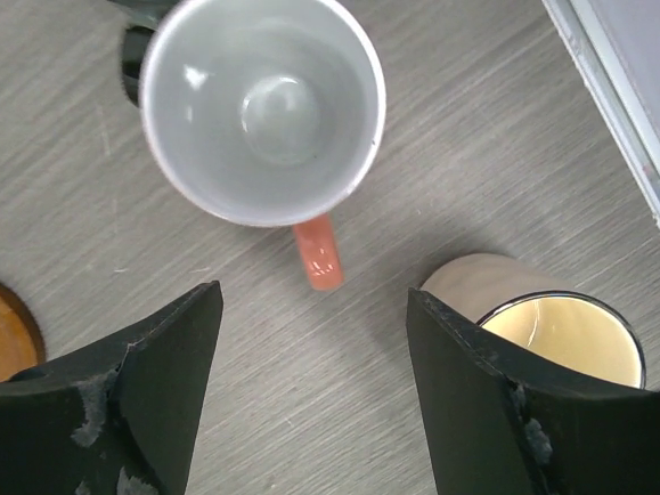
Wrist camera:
What's the camera depth reading for pixel 532,123, in centimeters? 25.4 centimetres
How far away from the viewer does pixel 357,355 sit, in centimeters? 28.1 centimetres
Along the viewing direction, how far away is pixel 536,237, in centimeters? 26.8 centimetres
Check which of pixel 317,7 and pixel 231,122 is farther from the camera. pixel 231,122
Depth of pixel 56,177 from the viewer, in centimeters? 25.1 centimetres
How far is pixel 536,237 from pixel 231,122, in centimeters? 19.0 centimetres
Estimate the real-world distance between pixel 357,355 and pixel 317,7. Report lengths in centimeters. 20.1 centimetres
